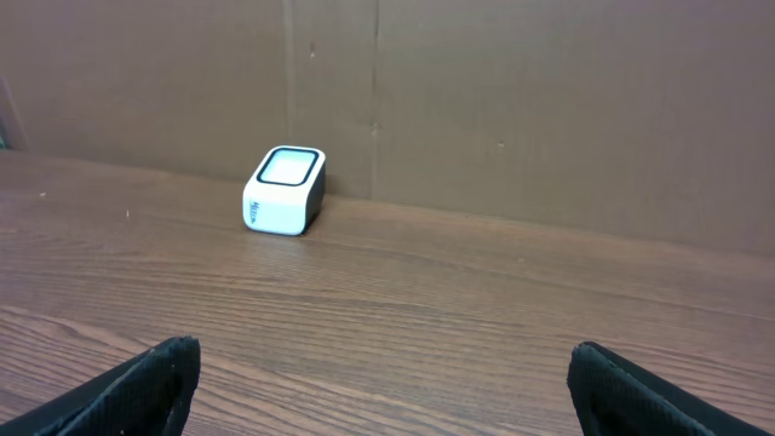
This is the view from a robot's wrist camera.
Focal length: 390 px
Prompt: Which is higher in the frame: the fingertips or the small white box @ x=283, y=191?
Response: In the frame, the small white box @ x=283, y=191 appears higher than the fingertips.

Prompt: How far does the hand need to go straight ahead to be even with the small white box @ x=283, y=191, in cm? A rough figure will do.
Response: I'd say 41 centimetres.

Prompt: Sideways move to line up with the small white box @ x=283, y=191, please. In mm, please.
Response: It comes to 135 millimetres to the left.

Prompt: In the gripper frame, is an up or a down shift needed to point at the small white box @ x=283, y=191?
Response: Move the gripper down.

